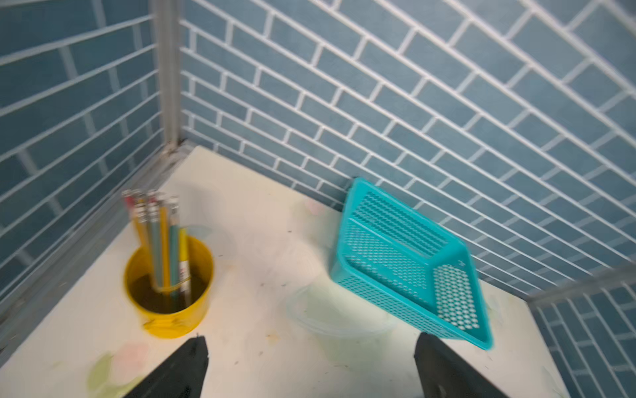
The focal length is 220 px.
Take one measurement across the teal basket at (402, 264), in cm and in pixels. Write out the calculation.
Physical size ≈ 35.7 cm
Opposite edges: (340, 226), (485, 307)
Apparent size = √((485 − 340)² + (307 − 226)²) = 166 px
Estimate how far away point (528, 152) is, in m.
0.456
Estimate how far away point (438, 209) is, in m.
0.586
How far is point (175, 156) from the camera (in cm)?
51.6
